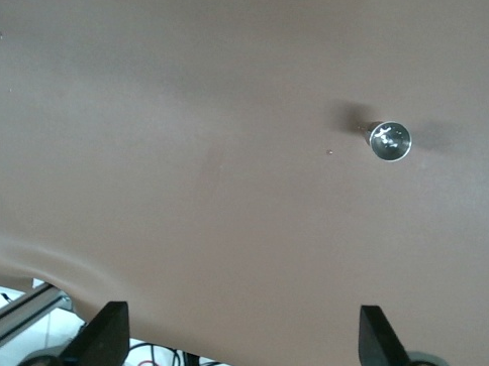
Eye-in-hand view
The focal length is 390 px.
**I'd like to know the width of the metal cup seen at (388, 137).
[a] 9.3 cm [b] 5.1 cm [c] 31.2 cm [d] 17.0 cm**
b

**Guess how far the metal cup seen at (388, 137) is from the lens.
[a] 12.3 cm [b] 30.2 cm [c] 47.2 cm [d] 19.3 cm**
c

